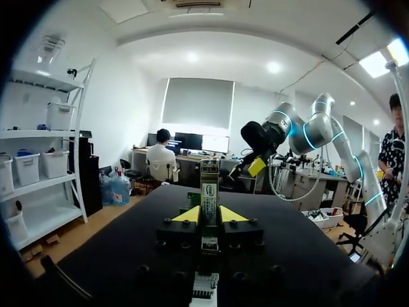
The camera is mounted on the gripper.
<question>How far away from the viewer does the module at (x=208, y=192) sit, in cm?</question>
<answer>The depth is 11.6 centimeters.</answer>
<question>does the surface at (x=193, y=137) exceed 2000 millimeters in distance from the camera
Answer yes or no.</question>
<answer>yes</answer>
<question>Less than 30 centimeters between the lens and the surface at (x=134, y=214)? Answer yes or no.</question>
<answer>no</answer>
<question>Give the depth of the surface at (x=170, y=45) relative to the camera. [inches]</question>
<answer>Roughly 70.9 inches from the viewpoint.</answer>
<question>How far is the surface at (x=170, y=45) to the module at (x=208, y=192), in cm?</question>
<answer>They're about 262.3 centimeters apart.</answer>
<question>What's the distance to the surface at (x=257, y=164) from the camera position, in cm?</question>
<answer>Roughly 29.5 centimeters.</answer>
